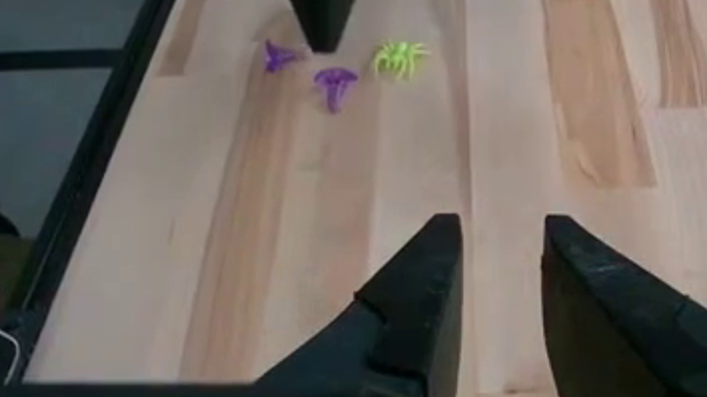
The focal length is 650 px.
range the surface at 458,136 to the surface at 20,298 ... 21 centimeters.
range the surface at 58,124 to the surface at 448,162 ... 152 centimeters.
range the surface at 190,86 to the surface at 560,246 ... 32 centimeters.
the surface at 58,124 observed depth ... 164 centimeters.
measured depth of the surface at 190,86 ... 38 centimeters.
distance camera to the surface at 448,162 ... 32 centimeters.
